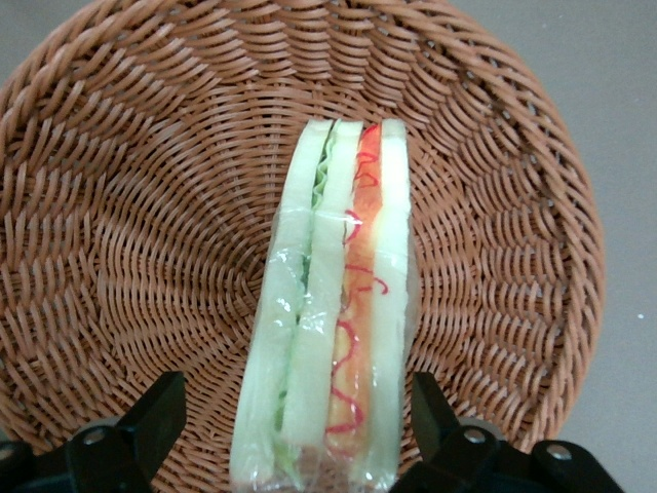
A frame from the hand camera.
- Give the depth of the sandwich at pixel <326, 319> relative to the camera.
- 12.8 cm
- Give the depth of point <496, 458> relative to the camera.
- 9.9 cm
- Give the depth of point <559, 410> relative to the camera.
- 18.7 cm
